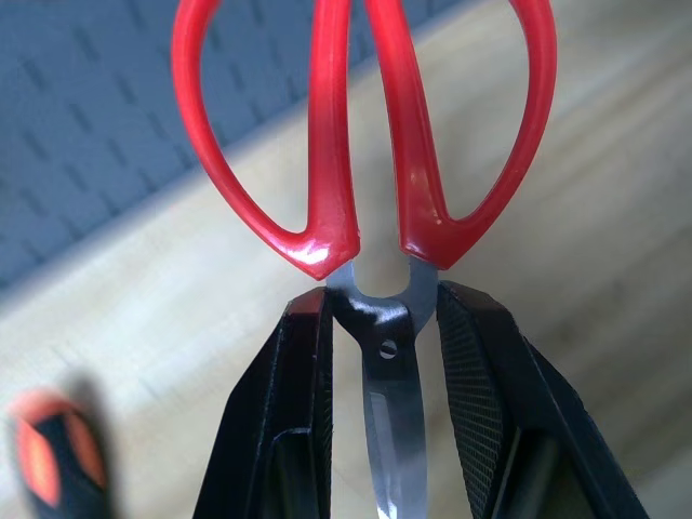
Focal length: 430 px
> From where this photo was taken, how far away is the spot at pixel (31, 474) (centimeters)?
17.5
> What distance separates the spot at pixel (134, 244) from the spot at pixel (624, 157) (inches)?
10.7
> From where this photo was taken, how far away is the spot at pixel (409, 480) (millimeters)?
100
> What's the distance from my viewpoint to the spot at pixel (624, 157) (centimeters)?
20.4
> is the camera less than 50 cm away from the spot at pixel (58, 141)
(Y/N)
Y
